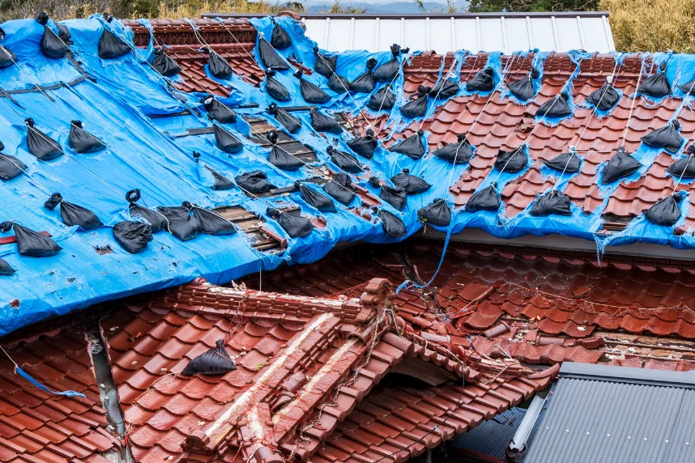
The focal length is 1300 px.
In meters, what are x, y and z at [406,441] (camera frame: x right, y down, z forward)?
(0.49, 1.76, 10.83)

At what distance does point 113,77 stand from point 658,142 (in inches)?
240

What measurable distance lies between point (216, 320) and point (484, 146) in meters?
5.83

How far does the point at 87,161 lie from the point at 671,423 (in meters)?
5.84

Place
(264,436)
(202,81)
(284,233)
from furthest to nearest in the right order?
(202,81) → (284,233) → (264,436)

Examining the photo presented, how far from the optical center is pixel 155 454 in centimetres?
975

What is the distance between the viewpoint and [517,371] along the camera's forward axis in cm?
1244

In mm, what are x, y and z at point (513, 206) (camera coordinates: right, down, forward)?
(1851, -275, 14716)

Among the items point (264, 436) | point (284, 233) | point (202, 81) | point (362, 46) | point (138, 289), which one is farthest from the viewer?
point (362, 46)

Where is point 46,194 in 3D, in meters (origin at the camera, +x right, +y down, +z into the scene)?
(-2.70, -0.33, 11.56)

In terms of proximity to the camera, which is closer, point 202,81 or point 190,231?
point 190,231

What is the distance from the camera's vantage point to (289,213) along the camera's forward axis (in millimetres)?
13230

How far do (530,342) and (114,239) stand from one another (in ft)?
15.8

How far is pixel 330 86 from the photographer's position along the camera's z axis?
1742cm

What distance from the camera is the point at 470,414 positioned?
11.6 m

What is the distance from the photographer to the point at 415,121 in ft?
54.6

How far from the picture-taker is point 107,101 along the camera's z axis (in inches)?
530

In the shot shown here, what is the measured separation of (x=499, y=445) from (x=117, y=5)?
32.0 meters

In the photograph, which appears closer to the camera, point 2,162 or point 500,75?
point 2,162

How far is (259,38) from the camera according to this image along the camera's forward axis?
667 inches

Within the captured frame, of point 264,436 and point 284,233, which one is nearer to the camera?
point 264,436

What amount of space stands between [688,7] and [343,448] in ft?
53.0

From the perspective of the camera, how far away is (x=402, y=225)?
14548mm
